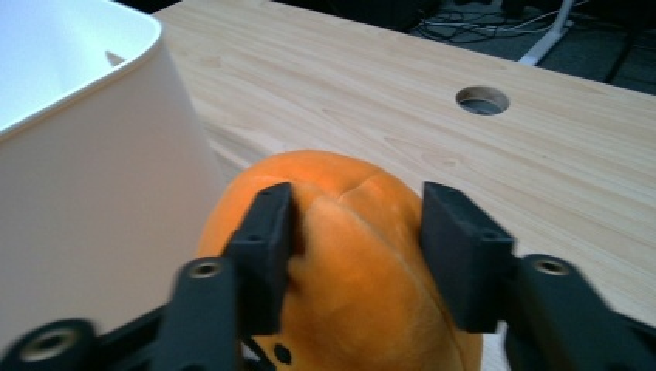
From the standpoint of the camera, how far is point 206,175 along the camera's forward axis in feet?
0.625

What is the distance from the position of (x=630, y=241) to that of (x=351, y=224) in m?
0.233

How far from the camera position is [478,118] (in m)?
0.313

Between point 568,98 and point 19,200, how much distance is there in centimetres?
40.5

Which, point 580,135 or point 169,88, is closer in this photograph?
point 169,88

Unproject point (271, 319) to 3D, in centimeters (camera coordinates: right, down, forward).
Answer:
(-1.2, 3.0, 7.5)

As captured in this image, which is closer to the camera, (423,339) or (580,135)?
(423,339)

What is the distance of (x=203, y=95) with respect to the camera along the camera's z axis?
0.382 meters

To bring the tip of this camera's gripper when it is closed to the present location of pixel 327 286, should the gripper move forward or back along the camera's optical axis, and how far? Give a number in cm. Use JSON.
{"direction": "back", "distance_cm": 2.4}

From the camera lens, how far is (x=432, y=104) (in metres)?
0.332

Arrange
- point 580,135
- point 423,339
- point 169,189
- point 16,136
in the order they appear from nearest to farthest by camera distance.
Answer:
1. point 423,339
2. point 16,136
3. point 169,189
4. point 580,135

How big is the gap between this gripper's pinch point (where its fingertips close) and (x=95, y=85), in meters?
0.103

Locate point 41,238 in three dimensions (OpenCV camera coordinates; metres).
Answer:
(-0.111, 0.021, 0.130)

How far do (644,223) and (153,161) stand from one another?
0.308m

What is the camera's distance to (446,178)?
0.882ft

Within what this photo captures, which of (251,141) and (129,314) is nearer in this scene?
(129,314)

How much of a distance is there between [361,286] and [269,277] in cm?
2.6

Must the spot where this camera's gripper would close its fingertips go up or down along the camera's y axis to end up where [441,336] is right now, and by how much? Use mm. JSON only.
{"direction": "down", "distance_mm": 32}

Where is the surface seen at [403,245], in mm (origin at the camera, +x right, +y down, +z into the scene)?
(21, 17, 94)

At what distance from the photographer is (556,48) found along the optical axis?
153.0 cm

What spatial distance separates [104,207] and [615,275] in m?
0.285

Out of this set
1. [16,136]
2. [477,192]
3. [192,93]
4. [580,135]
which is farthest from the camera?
[192,93]

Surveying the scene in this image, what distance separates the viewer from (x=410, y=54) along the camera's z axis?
0.398 m

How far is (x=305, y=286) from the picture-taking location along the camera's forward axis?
9.0 cm

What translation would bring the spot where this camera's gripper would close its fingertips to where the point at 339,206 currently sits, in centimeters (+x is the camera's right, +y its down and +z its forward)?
(-0.5, -0.1, -1.7)

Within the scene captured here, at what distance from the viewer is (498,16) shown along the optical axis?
176.5cm

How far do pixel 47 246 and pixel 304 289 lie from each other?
114 millimetres
